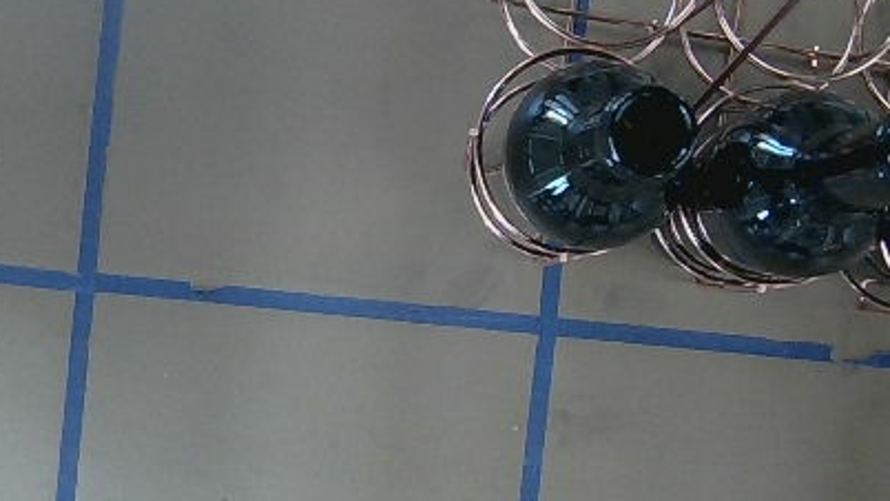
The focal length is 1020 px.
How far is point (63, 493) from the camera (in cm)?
54.2
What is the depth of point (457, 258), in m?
0.545
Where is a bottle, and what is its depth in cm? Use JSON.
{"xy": [601, 136], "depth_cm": 29.5}
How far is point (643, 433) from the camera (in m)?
0.550
